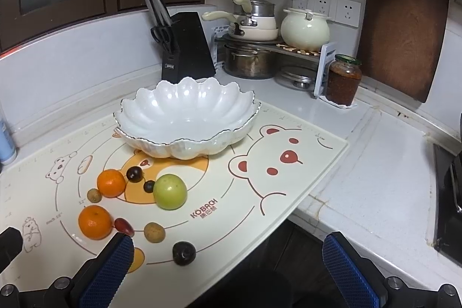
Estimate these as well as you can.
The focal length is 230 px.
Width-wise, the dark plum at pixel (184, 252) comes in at 1.1 inches.
